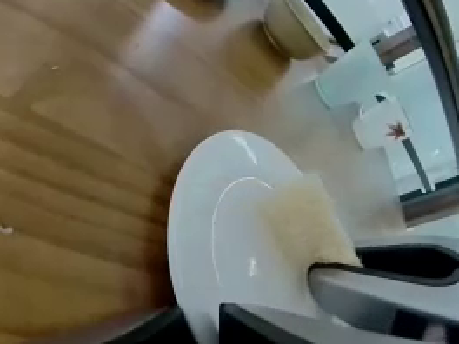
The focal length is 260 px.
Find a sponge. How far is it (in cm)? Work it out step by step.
Pixel: (301, 216)
Edges: (278, 246), (336, 217)
Span in pixels = sqrt((336 - 278)^2 + (246 - 217)^2) = 65 px
Actual span: about 4.0 cm
Distance from the camera = focal length * actual span / span in pixels = 260 * 4.0 / 65 = 16.0 cm
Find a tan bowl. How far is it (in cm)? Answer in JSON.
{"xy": [292, 28], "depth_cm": 26.5}
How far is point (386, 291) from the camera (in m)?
0.110
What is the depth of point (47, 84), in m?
0.105
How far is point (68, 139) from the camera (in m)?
0.104
